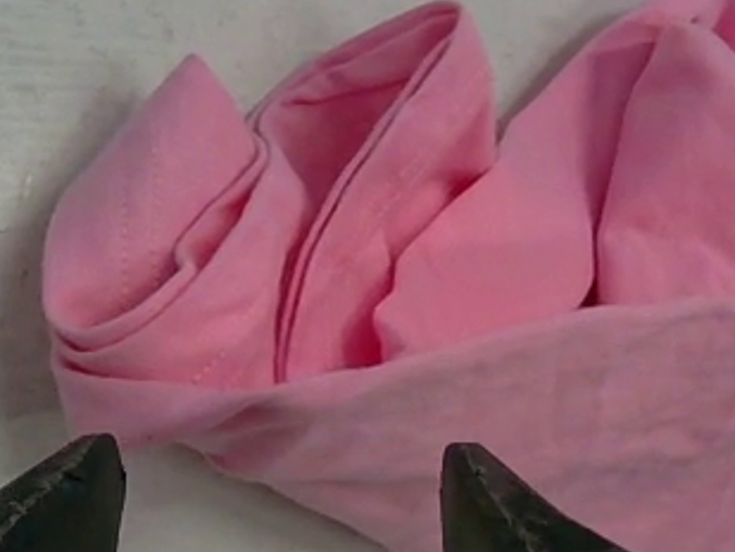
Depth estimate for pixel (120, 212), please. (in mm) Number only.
183

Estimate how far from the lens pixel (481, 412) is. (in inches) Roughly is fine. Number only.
8

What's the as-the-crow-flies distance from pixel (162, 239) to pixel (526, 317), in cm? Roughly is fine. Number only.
13

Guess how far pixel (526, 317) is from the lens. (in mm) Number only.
279

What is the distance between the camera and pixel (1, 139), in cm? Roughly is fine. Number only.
19

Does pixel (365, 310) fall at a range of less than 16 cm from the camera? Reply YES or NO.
NO

